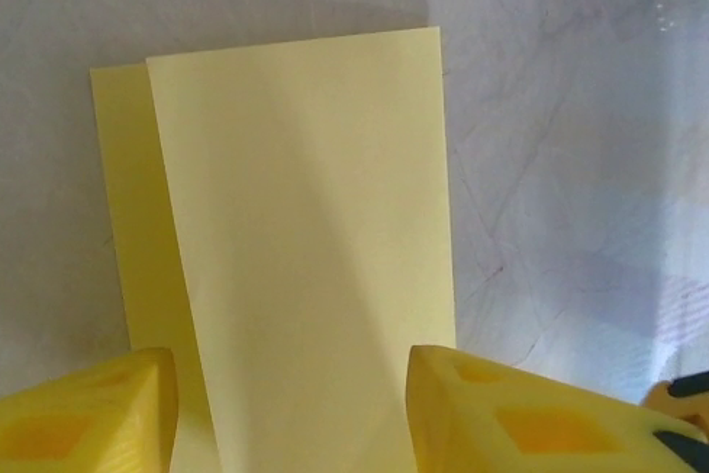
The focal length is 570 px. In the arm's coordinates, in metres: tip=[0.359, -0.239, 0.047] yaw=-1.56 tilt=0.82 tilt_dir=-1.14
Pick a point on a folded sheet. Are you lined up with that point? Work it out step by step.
Folded sheet: pixel (302, 247)
Spot straight below the gripper: (217, 338)
Gap right in the picture: about 0.022 m
Gap up in the picture: about 0.014 m
Picture right, in the arm's axes = (cos(yaw), sin(yaw)) = (cos(-1.56), sin(-1.56)) = (0.011, -1.000)
Picture up, in the arm's axes = (-sin(yaw), cos(yaw)) = (1.000, 0.011)
Move = gap right * picture right + gap up * picture up = 0.022 * (0.011, -1.000) + 0.014 * (1.000, 0.011) = (0.014, -0.022) m
Goal = tip + move = (0.359, -0.239) + (0.014, -0.022) = (0.373, -0.261) m
Length of the move = sqrt(0.014^2 + (-0.022)^2) = 0.026 m
Lined up (within 0.02 m)? 0.026 >= 0.02, so no
